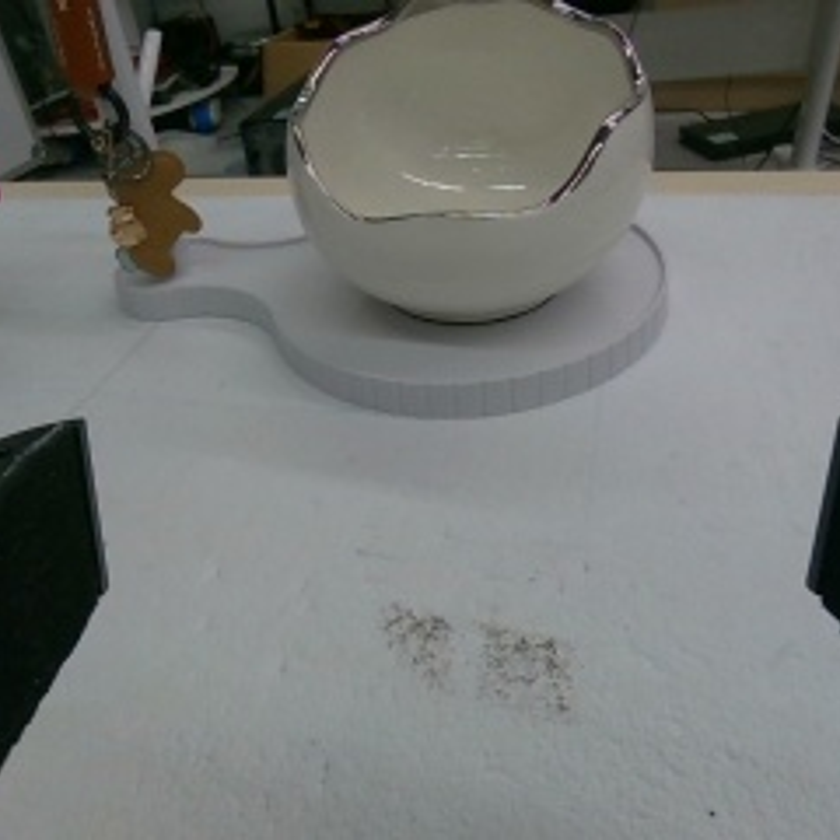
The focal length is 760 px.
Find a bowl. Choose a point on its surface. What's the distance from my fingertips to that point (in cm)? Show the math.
Where the fingertips would meet: at (433, 477), depth ≈ 11.2 cm
Bowl: at (470, 124), depth ≈ 32.3 cm
Forward = object depth − fingertip depth = 32.3 − 11.2 = 21.1 cm
Right of the fingertips ≈ 3.3 cm
Down from the fingertips ≈ -13.5 cm
Straight-line distance = √(forward² + right² + down²) = √(21.1² + 3.3² + (-13.5)²) = 25.3 cm
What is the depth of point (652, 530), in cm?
22.1
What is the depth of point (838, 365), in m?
0.270
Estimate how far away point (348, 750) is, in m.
0.180
